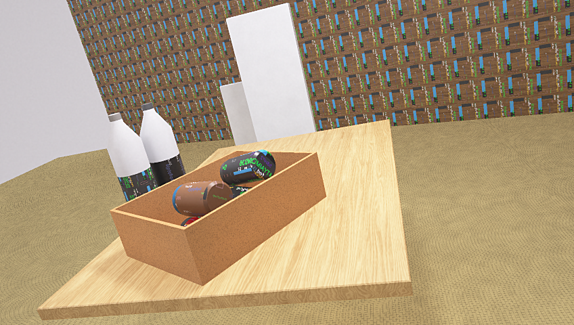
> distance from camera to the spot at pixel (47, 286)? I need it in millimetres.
2336 mm
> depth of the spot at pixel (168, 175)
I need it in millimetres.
1162 mm
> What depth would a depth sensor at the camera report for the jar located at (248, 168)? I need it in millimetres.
967 mm
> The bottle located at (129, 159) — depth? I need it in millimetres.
1064 mm
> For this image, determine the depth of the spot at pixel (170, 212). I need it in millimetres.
1062 mm
